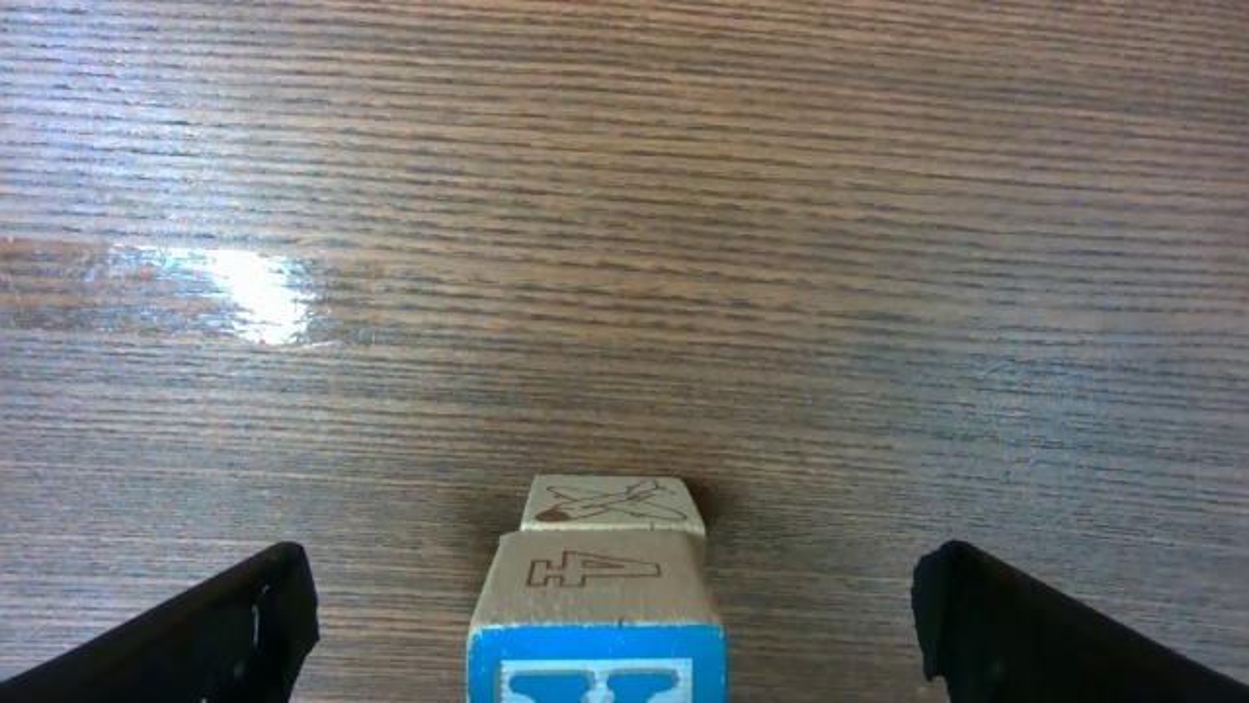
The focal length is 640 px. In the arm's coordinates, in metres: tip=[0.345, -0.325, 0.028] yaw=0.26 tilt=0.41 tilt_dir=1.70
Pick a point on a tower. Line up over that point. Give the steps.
Tower: at (594, 610)
Going straight down, the gripper lands at: (619, 577)
Gap right in the image ≈ -0.004 m
Gap up in the image ≈ 0.001 m
Image right, in the arm's axes = (cos(yaw), sin(yaw)) = (cos(0.26), sin(0.26)) = (0.966, 0.257)
Image up, in the arm's axes = (-sin(yaw), cos(yaw)) = (-0.257, 0.966)
Move = gap right · image right + gap up · image up = -0.004 · (0.966, 0.257) + 0.001 · (-0.257, 0.966) = (-0.004, 0.000) m
Target = tip + move = (0.345, -0.325) + (-0.004, 0.000) = (0.341, -0.325) m
Length of the move = √((-0.004)² + 0.000²) = 0.004 m
Lined up before the move (within 0.02 m)? 0.004 < 0.02, so yes
